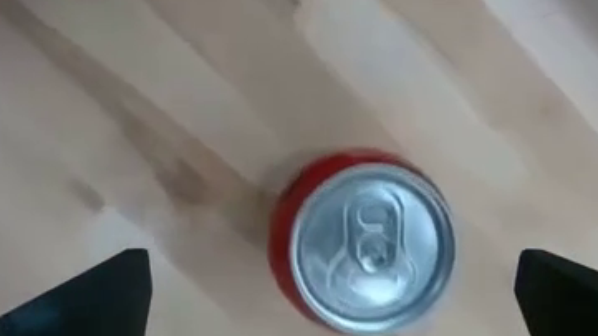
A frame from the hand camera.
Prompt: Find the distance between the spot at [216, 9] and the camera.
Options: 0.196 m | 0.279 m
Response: 0.279 m

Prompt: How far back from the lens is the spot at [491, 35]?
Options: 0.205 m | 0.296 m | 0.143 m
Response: 0.296 m

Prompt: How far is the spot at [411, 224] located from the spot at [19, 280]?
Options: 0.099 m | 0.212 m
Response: 0.212 m

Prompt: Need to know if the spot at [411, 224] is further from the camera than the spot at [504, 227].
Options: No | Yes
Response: No

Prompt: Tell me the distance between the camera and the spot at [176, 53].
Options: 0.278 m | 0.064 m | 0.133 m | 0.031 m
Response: 0.278 m

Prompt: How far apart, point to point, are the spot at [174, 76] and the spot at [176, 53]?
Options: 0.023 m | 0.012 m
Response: 0.012 m

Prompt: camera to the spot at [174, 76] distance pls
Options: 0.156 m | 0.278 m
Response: 0.278 m

